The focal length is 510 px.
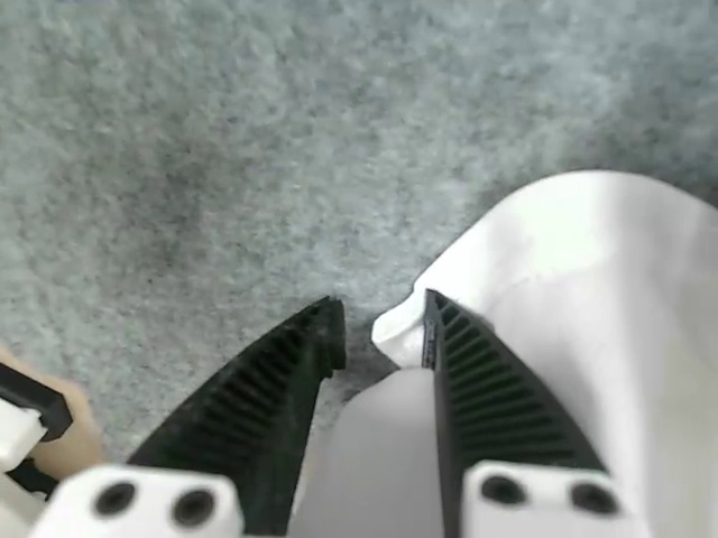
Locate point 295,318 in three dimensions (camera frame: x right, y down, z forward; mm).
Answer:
(-13, 13, 118)

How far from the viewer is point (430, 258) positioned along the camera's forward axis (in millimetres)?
111

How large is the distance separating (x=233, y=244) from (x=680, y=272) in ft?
0.299

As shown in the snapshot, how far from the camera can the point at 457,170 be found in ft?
0.325

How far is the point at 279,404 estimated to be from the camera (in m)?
0.100

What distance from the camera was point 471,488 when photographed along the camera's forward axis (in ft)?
0.244

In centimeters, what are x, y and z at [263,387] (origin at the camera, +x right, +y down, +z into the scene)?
(-1.8, 2.5, 10.2)

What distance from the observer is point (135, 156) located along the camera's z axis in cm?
10.9

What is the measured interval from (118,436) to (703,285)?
166mm

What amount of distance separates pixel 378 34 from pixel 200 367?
99 mm

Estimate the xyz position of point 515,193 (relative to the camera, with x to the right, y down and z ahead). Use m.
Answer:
(0.031, -0.013, 0.098)

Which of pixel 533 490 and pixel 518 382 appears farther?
pixel 518 382

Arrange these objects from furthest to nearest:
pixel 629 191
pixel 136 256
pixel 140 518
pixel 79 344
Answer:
pixel 79 344
pixel 136 256
pixel 629 191
pixel 140 518

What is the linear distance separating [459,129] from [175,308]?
0.273 ft

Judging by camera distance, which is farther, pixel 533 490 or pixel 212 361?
pixel 212 361

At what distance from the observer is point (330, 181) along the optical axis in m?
0.105

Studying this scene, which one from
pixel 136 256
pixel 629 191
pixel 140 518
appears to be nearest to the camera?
pixel 140 518

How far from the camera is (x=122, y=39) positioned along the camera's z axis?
0.096 metres

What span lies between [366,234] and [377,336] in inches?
1.07

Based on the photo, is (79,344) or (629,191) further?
(79,344)

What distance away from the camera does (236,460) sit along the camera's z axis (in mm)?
86

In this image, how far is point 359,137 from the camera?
0.099 meters
